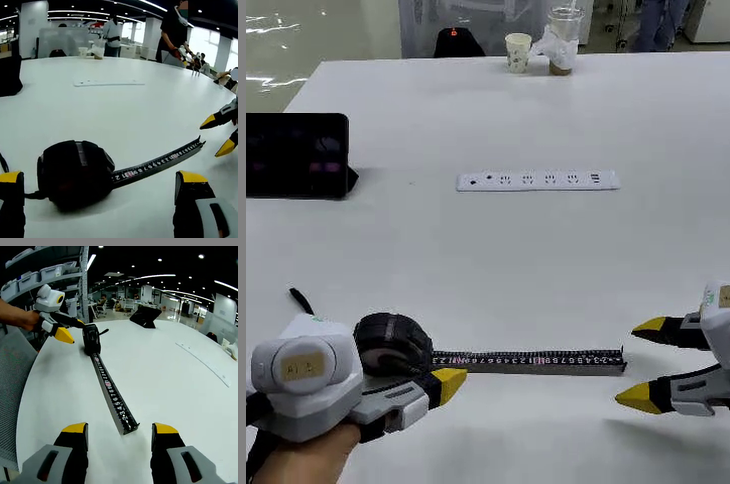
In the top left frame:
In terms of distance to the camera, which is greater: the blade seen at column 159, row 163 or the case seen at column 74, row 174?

The blade

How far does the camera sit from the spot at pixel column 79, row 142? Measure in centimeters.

12.6 centimeters

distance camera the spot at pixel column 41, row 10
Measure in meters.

2.878 meters

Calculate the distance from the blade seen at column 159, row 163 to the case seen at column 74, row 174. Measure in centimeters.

16.1 centimeters

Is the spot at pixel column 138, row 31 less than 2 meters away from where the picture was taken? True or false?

False

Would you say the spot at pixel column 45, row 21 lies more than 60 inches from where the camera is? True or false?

True

